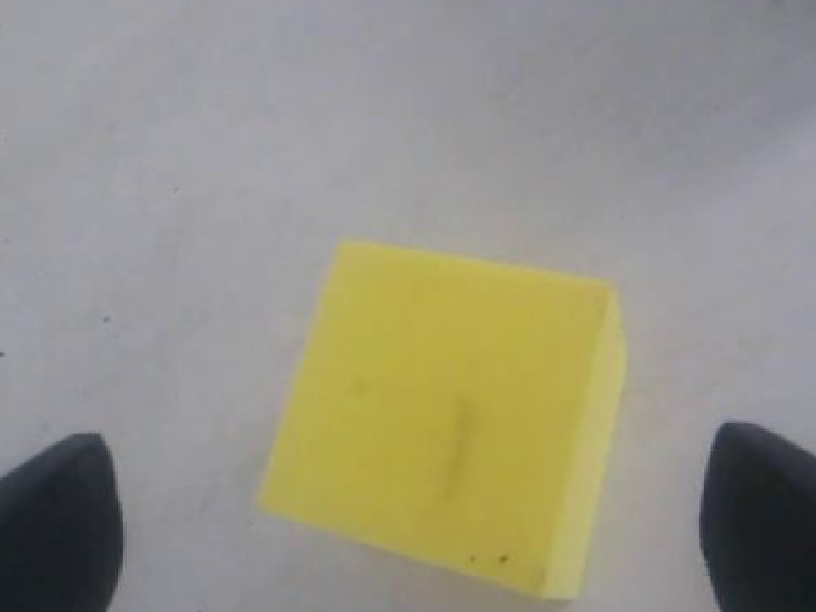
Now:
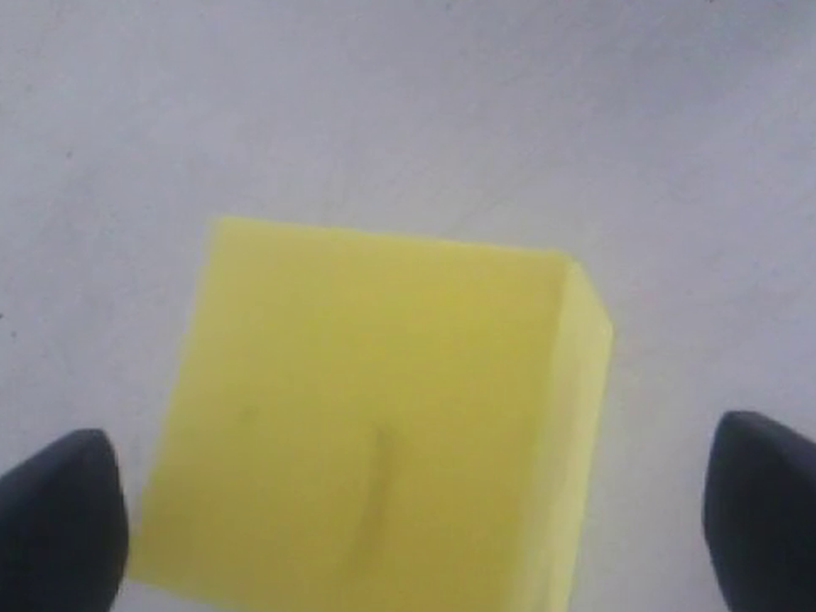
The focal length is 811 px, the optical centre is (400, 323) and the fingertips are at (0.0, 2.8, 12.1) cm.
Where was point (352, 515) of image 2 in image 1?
[440, 464]
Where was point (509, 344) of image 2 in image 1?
[563, 346]
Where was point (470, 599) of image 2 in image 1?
[526, 529]
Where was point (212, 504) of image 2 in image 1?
[330, 452]
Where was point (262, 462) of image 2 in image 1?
[371, 422]
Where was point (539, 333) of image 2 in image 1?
[585, 340]
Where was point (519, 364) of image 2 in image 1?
[570, 361]
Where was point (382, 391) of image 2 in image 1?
[466, 375]
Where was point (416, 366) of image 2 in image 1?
[492, 358]
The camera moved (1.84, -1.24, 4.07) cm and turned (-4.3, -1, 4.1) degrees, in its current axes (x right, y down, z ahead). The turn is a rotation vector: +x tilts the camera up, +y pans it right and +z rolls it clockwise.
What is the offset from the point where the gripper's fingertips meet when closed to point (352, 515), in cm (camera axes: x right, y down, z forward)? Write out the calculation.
Same point in image 1: (440, 464)
Lens distortion: small
Without the rotation = (440, 464) rotated by (4.3, 1, -4.1) degrees = (461, 398)
Parallax in y = 398 - 515 = -117 px
Pixels from centre = 398 - 323 = 75 px
Depth = (focal length × move down - pixels from centre × move ahead) / parallax = (811 × (-1.24) - 75 × 4.07) / (-117) = (-1005.64 - 305.25) / (-117) = -1310.89 / (-117) = 11.2 cm
Right of the camera = (x - centre x) × depth / focal length = (352 - 400) × 11.2 / 811 = -0.7 cm
Down from the camera = (y - centre y) × depth / focal length = (515 - 323) × 11.2 / 811 = 2.7 cm
Offset = (right, down, depth) - fingertips = (-0.7, 2.7, 11.2) - (0.0, 2.8, 12.1) = (-0.7, -0.1, -0.9) cm
Between the fingers? yes
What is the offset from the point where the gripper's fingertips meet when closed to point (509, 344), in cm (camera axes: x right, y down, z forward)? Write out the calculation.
Same point in image 1: (563, 346)
Lens distortion: small
Without the rotation = (563, 346) rotated by (4.3, 1, -4.1) degrees = (577, 273)
Parallax in y = 273 - 344 = -71 px
Pixels from centre = 273 - 323 = -50 px
Depth = (focal length × move down - pixels from centre × move ahead) / parallax = (811 × (-1.24) - (-50) × 4.07) / (-71) = (-1005.64 - (-203.5)) / (-71) = -802.14 / (-71) = 11.3 cm
Right of the camera = (x - centre x) × depth / focal length = (509 - 400) × 11.3 / 811 = 1.5 cm
Down from the camera = (y - centre y) × depth / focal length = (344 - 323) × 11.3 / 811 = 0.3 cm
Offset = (right, down, depth) - fingertips = (1.5, 0.3, 11.3) - (0.0, 2.8, 12.1) = (1.5, -2.5, -0.8) cm
Between the fingers? no
